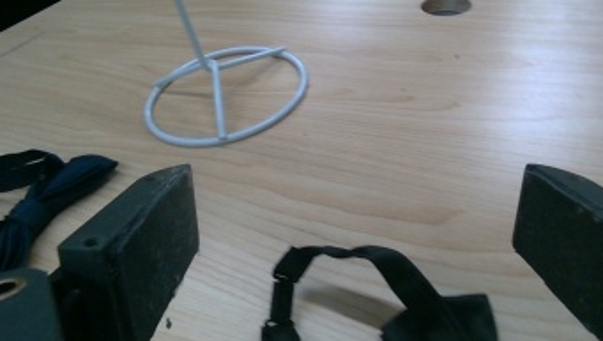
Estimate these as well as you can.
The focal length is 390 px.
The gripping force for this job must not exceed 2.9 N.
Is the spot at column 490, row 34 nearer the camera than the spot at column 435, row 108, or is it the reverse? The spot at column 435, row 108
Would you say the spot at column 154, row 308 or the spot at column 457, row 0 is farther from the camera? The spot at column 457, row 0
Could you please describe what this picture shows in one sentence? A gripper's two dark fingers reach over a light wood-grain tabletop holding a white wire stand with a round base and some dark fabric items with straps.
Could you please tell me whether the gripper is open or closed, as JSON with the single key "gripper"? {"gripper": "open"}
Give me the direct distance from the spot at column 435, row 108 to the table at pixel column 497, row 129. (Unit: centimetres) 4.4 cm
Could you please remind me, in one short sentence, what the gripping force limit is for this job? The gripping force limit is 2.9 N.
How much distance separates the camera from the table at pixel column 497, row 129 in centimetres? 24.3 cm
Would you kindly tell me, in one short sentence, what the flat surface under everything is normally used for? It is normally used for putting things on or working at.
